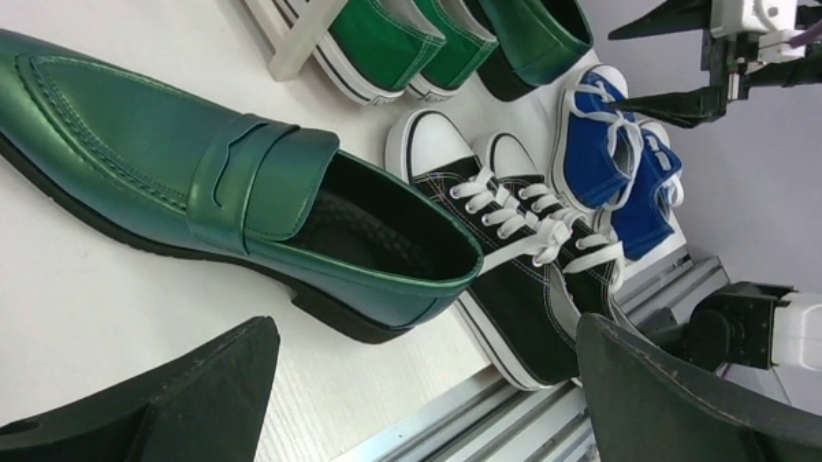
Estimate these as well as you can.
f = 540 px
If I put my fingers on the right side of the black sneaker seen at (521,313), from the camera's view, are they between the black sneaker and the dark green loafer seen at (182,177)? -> no
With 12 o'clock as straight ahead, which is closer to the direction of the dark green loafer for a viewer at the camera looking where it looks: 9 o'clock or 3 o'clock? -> 9 o'clock
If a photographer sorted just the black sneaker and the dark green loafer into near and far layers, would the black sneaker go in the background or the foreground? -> the background
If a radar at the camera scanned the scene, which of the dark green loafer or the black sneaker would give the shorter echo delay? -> the dark green loafer
